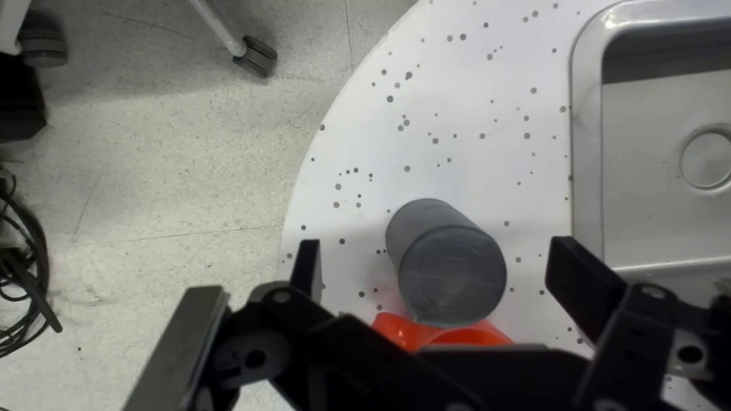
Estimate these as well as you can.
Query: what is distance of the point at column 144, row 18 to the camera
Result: 0.725 m
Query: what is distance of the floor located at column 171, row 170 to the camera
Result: 0.763 m
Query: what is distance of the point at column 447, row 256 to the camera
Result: 0.153 m
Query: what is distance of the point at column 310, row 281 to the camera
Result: 0.123 m
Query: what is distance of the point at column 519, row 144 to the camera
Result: 0.211 m
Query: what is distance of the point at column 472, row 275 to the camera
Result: 0.154 m
